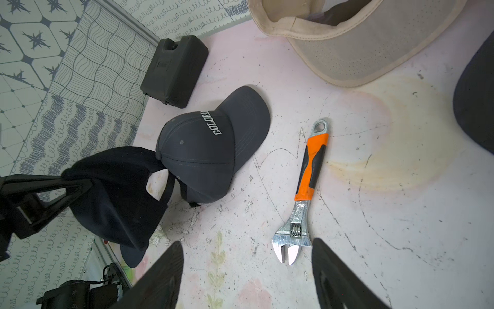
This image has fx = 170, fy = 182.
fingertips to the grey COLORADO cap located at x=202, y=149: 22cm
